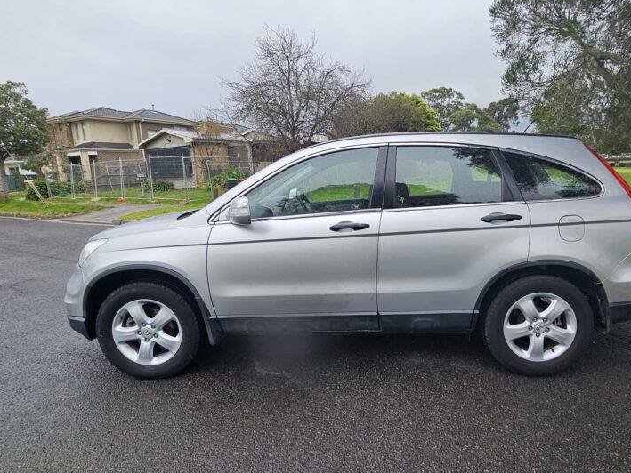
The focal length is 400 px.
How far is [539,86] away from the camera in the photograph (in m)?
7.56

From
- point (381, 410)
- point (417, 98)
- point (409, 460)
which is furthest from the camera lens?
point (417, 98)

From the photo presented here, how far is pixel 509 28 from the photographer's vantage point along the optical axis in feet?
23.7

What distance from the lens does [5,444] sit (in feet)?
8.49

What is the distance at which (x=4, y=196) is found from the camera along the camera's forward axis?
2139 centimetres

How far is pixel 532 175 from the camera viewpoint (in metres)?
2.83

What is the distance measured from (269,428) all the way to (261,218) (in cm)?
140

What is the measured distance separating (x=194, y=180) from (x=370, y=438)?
1001 inches

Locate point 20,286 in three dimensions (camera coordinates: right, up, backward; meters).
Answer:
(-4.11, -0.70, -6.11)

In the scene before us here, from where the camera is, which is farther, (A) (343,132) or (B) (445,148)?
(A) (343,132)

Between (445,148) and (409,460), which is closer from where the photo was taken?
(409,460)

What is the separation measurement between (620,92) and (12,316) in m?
8.76

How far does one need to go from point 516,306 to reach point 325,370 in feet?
4.99

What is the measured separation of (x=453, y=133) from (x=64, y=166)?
2685 centimetres

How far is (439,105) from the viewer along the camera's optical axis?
166ft

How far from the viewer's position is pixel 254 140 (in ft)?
77.3

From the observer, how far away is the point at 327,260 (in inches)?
113

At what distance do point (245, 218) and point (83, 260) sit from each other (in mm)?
1376

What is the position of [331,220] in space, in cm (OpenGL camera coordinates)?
(13, 12, -290)

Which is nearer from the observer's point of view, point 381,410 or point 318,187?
point 381,410

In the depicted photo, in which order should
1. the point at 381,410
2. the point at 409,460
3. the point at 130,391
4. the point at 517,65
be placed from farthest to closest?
1. the point at 517,65
2. the point at 130,391
3. the point at 381,410
4. the point at 409,460

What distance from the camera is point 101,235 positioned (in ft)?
11.4

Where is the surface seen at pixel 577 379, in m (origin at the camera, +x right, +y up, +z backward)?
(1.91, -1.04, -2.75)
